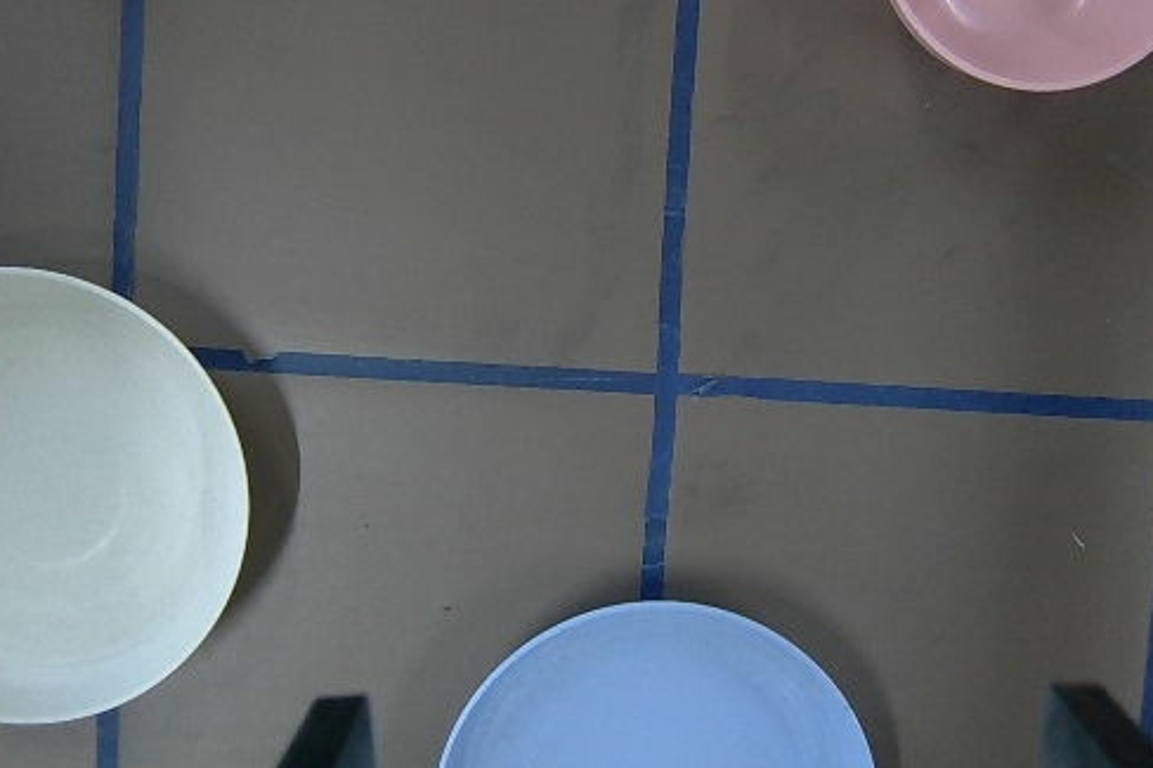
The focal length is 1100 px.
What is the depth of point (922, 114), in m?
0.495
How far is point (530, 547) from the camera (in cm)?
50.5
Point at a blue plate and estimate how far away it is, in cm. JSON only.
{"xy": [658, 743], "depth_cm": 50.9}
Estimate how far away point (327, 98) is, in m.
0.490
